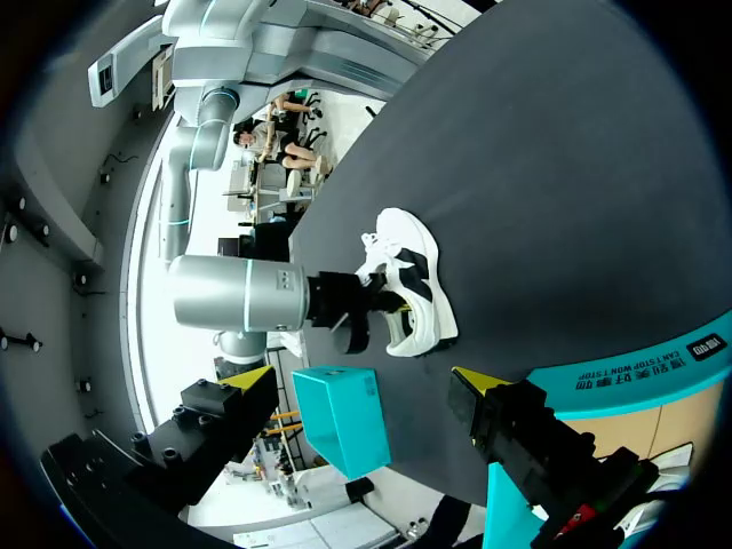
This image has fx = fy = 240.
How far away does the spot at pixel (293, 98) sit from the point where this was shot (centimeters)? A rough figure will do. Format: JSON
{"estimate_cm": 319}

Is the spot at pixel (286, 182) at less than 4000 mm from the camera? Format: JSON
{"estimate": true}

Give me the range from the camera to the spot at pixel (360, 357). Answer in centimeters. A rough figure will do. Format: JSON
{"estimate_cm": 67}

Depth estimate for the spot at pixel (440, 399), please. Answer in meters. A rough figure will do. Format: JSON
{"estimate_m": 0.42}

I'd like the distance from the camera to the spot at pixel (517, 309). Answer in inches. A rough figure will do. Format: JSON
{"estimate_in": 12}

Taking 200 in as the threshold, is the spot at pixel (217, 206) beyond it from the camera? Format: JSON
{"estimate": false}

